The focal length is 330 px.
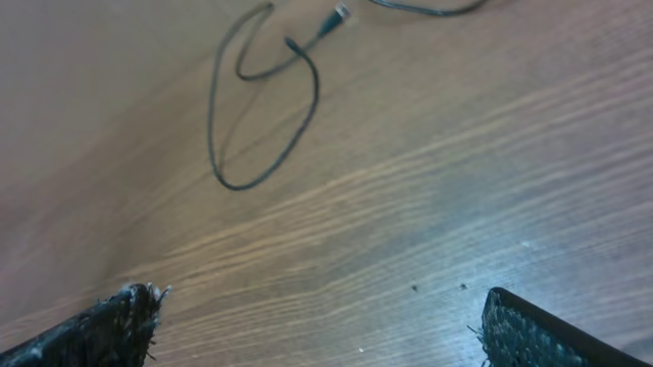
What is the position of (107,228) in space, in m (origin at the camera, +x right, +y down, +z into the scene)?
(-0.311, 0.068, 0.472)

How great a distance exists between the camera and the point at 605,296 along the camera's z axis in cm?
17.4

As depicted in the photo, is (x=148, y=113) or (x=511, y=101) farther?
(x=148, y=113)

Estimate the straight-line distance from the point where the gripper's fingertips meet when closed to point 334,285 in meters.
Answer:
0.17

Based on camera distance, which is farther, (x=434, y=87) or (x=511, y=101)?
(x=434, y=87)

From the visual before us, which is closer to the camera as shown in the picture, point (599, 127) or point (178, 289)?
point (599, 127)

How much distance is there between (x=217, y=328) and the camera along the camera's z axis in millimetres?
290

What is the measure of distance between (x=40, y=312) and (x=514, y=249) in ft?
1.92

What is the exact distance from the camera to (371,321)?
0.23 m

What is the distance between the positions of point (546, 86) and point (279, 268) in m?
0.26

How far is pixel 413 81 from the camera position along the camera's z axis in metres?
0.31

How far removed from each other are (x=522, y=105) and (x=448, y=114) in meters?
0.05

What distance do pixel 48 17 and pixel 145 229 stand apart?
0.39 metres

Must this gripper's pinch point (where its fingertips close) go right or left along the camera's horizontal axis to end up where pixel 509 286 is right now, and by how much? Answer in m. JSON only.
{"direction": "right", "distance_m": 0.112}

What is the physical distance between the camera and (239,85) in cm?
47.9

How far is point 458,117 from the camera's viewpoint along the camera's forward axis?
10.65 inches

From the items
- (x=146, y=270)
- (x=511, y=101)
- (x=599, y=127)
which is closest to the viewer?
(x=599, y=127)

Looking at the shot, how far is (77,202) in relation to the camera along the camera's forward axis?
57.1 centimetres

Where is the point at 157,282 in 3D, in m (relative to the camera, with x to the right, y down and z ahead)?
(-0.182, 0.111, 0.361)

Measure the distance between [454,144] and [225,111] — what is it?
0.32 m

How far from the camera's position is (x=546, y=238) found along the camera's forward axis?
200 millimetres

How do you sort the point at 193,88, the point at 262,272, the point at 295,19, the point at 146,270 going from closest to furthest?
the point at 262,272
the point at 146,270
the point at 295,19
the point at 193,88

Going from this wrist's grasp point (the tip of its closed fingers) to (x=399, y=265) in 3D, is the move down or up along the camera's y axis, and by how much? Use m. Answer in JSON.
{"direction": "down", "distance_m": 0.025}

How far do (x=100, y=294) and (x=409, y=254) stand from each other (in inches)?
15.21

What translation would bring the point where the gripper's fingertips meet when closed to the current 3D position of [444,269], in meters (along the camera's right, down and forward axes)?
(0.081, 0.024, 0.126)

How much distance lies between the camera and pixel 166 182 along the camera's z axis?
450 millimetres

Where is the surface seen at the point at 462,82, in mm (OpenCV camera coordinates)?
(120, -87, 286)
